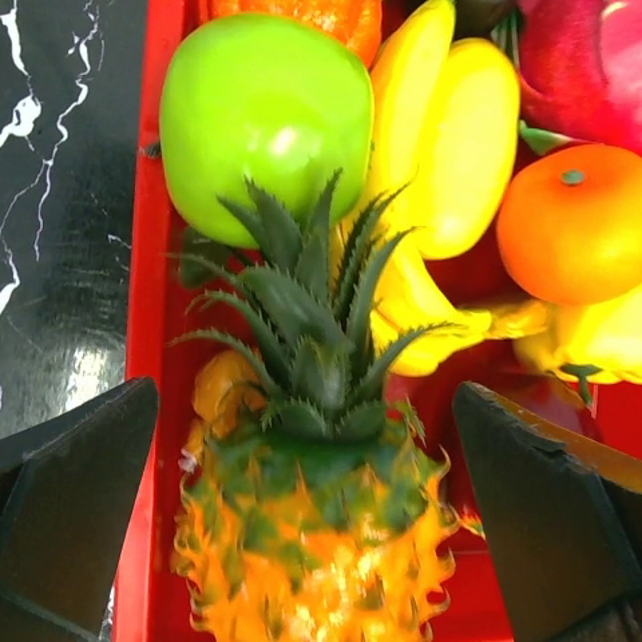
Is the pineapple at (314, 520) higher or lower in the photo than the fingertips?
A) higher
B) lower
B) lower
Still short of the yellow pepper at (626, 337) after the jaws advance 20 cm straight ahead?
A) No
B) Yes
A) No
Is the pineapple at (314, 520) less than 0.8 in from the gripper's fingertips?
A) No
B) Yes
A) No
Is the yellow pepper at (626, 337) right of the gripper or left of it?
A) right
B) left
A) right
